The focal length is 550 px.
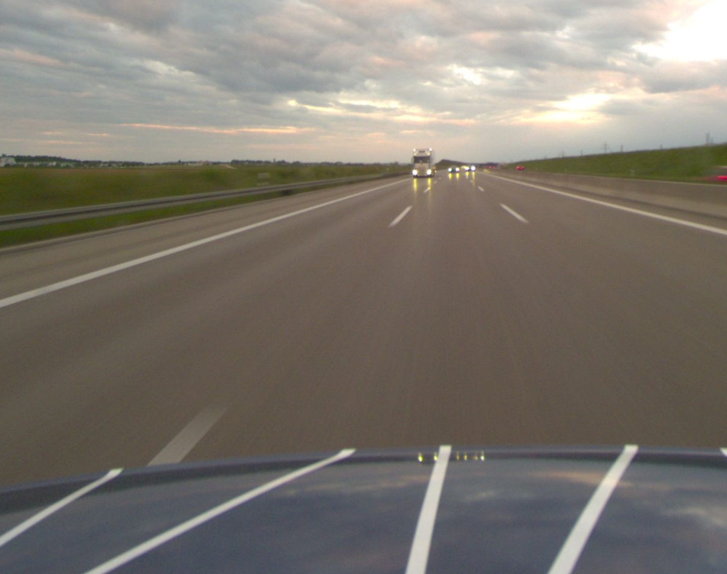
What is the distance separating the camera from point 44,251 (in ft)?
43.2

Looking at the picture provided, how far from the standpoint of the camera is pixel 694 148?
216 feet

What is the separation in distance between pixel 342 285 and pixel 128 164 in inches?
718

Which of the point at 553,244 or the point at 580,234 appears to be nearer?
the point at 553,244

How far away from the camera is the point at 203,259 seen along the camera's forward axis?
36.5 feet

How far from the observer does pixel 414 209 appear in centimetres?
2055

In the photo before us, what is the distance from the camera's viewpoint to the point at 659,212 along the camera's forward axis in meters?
15.1

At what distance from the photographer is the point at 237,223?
18.0 m

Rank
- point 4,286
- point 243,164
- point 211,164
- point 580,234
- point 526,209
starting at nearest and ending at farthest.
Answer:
point 4,286, point 580,234, point 526,209, point 211,164, point 243,164

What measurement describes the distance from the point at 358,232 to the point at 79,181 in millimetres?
11441

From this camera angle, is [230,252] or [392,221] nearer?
[230,252]

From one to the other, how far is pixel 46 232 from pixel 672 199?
55.6ft

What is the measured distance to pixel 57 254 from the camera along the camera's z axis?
12.6 metres

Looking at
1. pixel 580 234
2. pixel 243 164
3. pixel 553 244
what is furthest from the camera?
pixel 243 164

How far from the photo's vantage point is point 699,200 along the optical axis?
13.8 metres

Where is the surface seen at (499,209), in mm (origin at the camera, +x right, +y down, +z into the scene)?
(4761, -2627, 18470)

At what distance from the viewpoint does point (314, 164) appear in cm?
4990

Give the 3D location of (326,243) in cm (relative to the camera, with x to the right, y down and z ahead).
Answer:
(-73, -100, 1243)

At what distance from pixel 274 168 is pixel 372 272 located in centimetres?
3240

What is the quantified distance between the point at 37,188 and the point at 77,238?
174 inches

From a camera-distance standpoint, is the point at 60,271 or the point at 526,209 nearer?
the point at 60,271

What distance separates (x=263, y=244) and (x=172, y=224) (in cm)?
683

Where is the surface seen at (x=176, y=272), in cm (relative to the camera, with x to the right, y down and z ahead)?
(-304, -33, 997)
